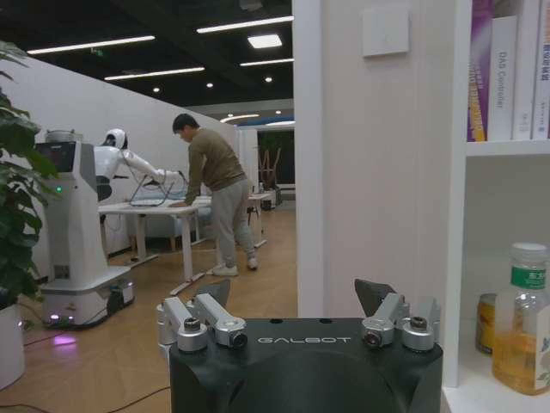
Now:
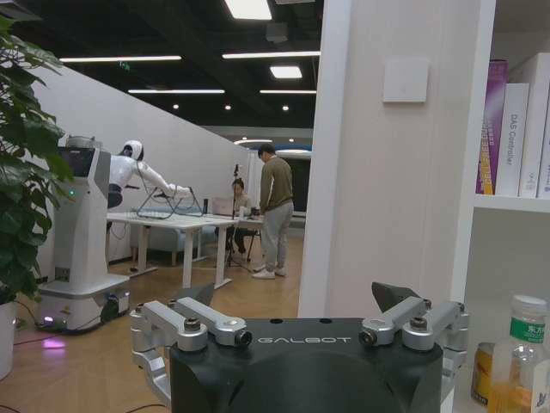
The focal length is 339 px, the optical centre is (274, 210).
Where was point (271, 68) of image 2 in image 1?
[249, 38]
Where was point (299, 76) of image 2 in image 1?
[279, 43]
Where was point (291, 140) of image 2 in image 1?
[278, 112]
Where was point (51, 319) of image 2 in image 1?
[58, 317]
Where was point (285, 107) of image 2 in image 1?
[268, 79]
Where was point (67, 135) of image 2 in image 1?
[44, 130]
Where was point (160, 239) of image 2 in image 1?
[156, 226]
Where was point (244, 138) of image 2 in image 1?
[230, 115]
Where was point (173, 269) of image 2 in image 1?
[173, 255]
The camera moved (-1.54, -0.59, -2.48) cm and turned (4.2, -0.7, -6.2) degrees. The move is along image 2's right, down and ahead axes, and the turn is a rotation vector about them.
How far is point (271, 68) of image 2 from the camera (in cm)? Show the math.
Match in image 1: (249, 38)
Lens distortion: small
Without the rotation = (249, 38) rotated by (-4.2, 0.7, 6.2) degrees = (271, 67)
Shift in y = 67 - 68 = -1 px, too small to triangulate
Estimated depth ≈ 648.9 cm
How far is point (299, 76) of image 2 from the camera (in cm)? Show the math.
Match in image 1: (279, 43)
Lens distortion: small
Without the rotation = (279, 43) rotated by (-4.2, 0.7, 6.2) degrees = (299, 74)
Shift in y = 74 - 76 = -2 px, too small to triangulate
Estimated depth ≈ 657.6 cm
